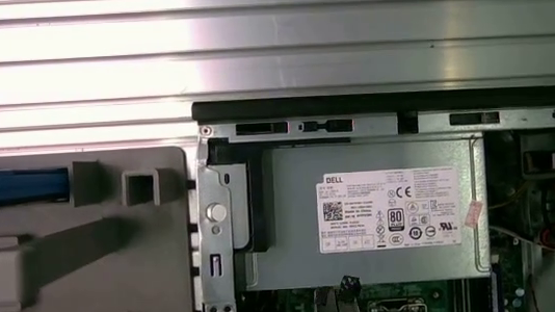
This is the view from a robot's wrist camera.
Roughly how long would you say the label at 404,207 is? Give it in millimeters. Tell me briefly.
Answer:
Estimated 76 mm.
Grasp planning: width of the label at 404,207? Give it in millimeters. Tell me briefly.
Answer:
Around 42 mm, I'd say.
